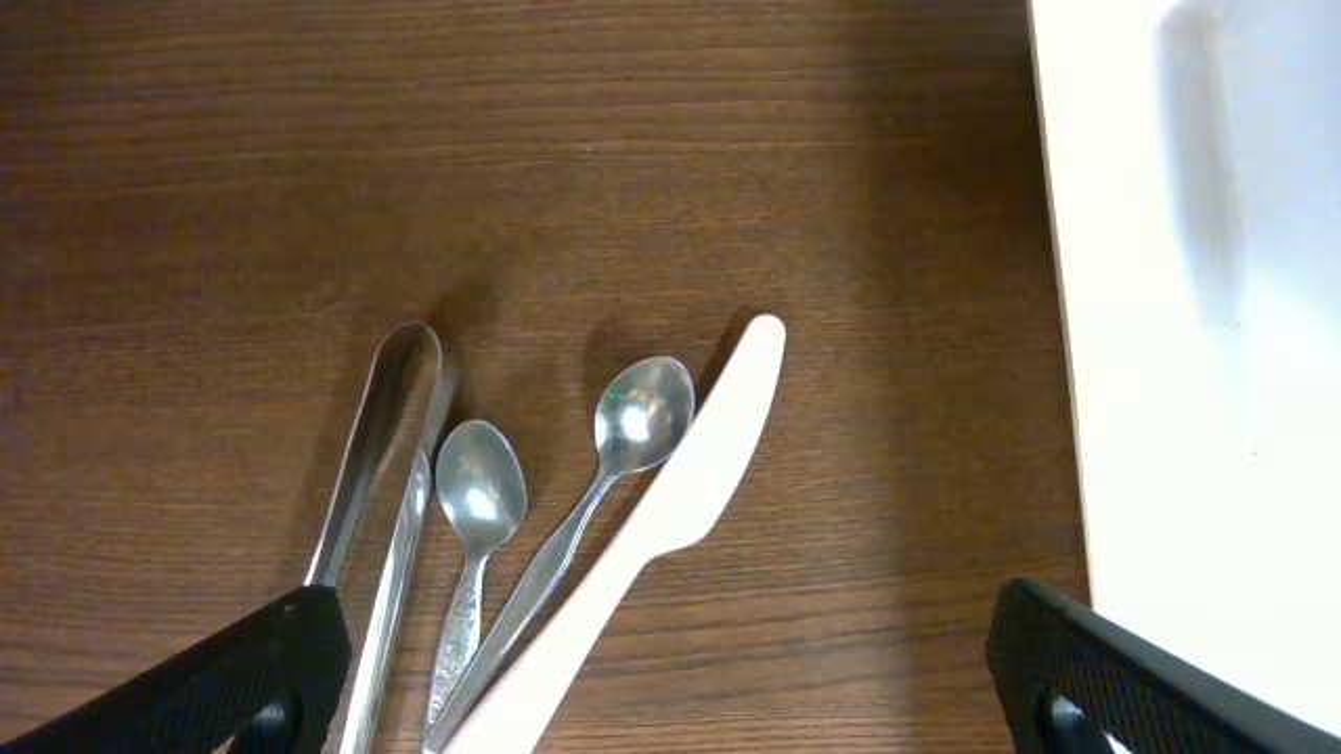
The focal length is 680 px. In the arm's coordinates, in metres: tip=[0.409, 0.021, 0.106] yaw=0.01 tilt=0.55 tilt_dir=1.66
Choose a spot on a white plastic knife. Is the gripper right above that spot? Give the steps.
White plastic knife: at (677, 512)
Spot straight below the gripper: (685, 524)
Gap right in the picture ~ -0.002 m
Gap up in the picture ~ 0.003 m
Picture right, in the arm's axes = (cos(yaw), sin(yaw)) = (cos(0.01), sin(0.01)) = (1.000, 0.010)
Picture up, in the arm's axes = (-sin(yaw), cos(yaw)) = (-0.010, 1.000)
Move = gap right * picture right + gap up * picture up = -0.002 * (1.000, 0.010) + 0.003 * (-0.010, 1.000) = (-0.002, 0.003) m
Target = tip + move = (0.409, 0.021) + (-0.002, 0.003) = (0.407, 0.024) m
Distance to move = sqrt((-0.002)**2 + 0.003**2) = 0.004 m
Lined up (within 0.02 m)? 0.004 < 0.02, so yes
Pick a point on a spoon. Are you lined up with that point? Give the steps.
Spoon: at (476, 474)
Spot straight below the gripper: (685, 524)
Gap right in the picture ~ -0.059 m
Gap up in the picture ~ 0.015 m
Picture right, in the arm's axes = (cos(yaw), sin(yaw)) = (cos(0.01), sin(0.01)) = (1.000, 0.010)
Picture up, in the arm's axes = (-sin(yaw), cos(yaw)) = (-0.010, 1.000)
Move = gap right * picture right + gap up * picture up = -0.059 * (1.000, 0.010) + 0.015 * (-0.010, 1.000) = (-0.059, 0.014) m
Target = tip + move = (0.409, 0.021) + (-0.059, 0.014) = (0.350, 0.035) m
Distance to move = sqrt((-0.059)**2 + 0.014**2) = 0.061 m
Lined up (within 0.02 m)? 0.061 >= 0.02, so no
